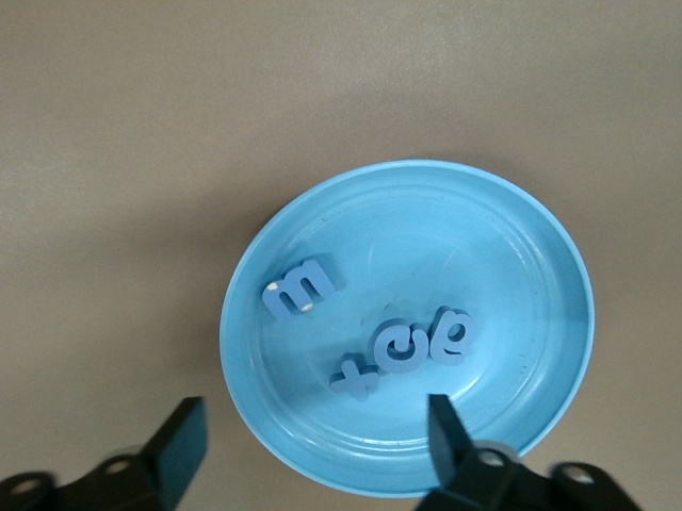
Q: From where this photo was taken, how far away is the blue plate near (534, 244)? Roughly is fine.
A: 21 centimetres.
Q: In the actual world, pixel (628, 34) is how far from pixel (593, 372)? Roughly is fine.
A: 19 centimetres.
Q: between pixel (593, 372) and pixel (240, 302) which is further from camera
A: Pixel (593, 372).
Q: Distance of pixel (420, 375) from the lens? Roughly is fine.
A: 24 centimetres.
Q: How far is pixel (443, 323) from me, looking through this camera? Roughly is fine.
A: 23 centimetres.
Q: Depth reading at pixel (644, 35)? Roughly is fine.
A: 20 centimetres.
Q: The blue plate near (534, 244) is how far from pixel (240, 302)? Roughly is fine.
A: 16 centimetres.
